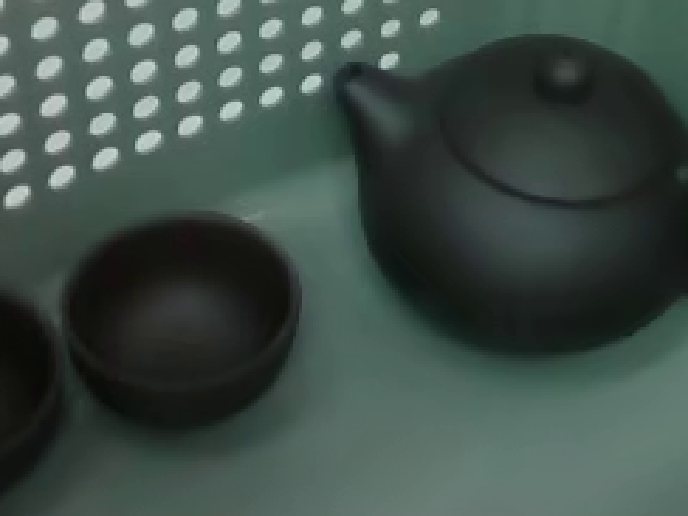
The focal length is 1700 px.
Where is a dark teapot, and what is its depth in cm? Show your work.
Position in the image: (548, 229)
Edges: (556, 35), (606, 342)
Size in pixels = √((606 − 556)² + (342 − 35)²) = 311 px
True size ≈ 6.9 cm
Depth = focal length × true size / size in pixels = 1700 × 6.9 / 311 = 37.7 cm
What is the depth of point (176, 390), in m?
0.347
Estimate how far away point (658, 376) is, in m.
0.389
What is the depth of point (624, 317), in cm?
37.6
